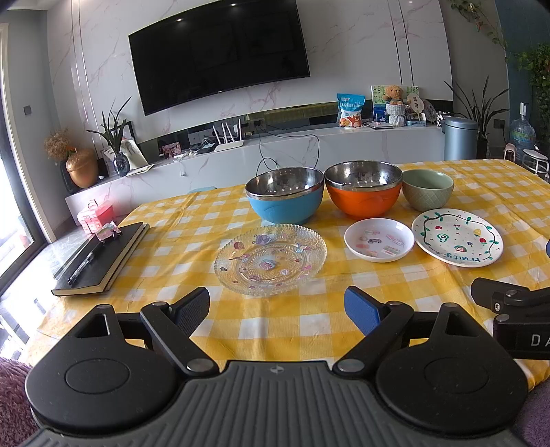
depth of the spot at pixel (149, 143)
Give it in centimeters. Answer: 176.9 centimeters
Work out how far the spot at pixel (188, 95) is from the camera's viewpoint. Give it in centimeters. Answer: 148.6 centimeters
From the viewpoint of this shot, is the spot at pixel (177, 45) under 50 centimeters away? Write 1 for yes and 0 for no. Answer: 0
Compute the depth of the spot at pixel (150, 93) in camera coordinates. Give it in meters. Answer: 1.458 meters
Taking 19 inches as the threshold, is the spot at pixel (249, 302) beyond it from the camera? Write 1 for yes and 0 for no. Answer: 0
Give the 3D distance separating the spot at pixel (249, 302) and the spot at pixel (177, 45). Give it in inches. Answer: 69.4 inches
